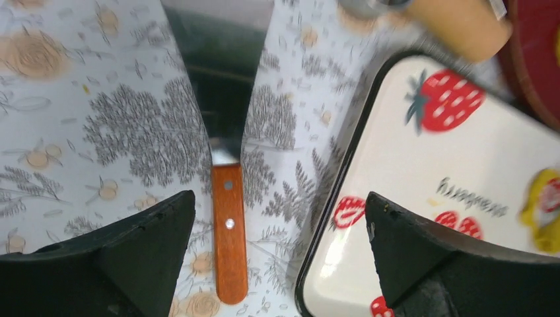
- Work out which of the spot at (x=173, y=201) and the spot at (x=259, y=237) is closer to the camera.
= spot at (x=173, y=201)
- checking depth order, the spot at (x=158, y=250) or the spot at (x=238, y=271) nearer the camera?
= spot at (x=158, y=250)
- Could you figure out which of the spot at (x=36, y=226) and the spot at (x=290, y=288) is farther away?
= spot at (x=290, y=288)
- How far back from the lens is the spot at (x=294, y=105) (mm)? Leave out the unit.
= 236
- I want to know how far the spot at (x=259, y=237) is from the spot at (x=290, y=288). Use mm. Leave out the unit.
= 61
